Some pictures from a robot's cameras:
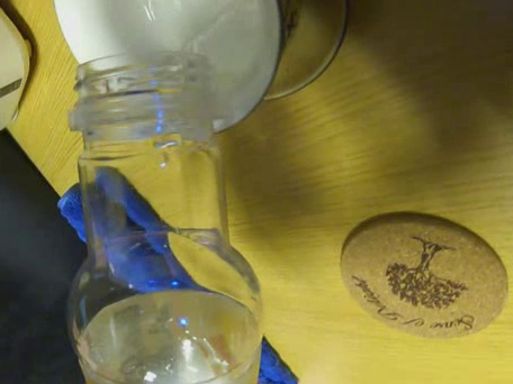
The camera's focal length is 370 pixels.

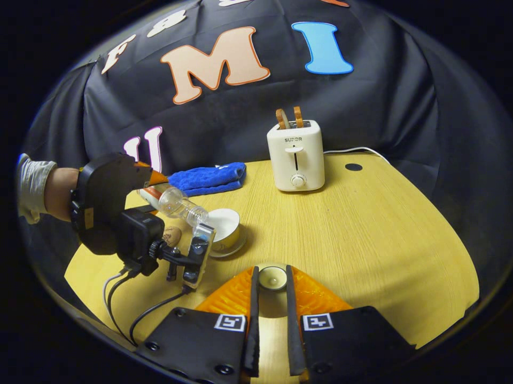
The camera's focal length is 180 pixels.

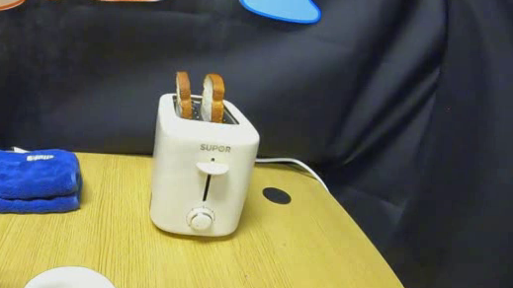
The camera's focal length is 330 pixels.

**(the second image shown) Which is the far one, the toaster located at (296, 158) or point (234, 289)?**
The toaster located at (296, 158).

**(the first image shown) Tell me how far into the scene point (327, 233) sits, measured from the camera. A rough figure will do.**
Roughly 0.18 m.

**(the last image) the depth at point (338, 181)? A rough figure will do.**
That's 0.78 m.

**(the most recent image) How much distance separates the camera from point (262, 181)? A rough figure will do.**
0.64 m from the camera.

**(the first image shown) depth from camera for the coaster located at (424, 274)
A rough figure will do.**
I'd estimate 0.15 m.

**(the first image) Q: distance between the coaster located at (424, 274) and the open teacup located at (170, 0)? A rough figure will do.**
Approximately 0.16 m.

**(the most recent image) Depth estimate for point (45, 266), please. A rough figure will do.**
Somewhere near 0.28 m.

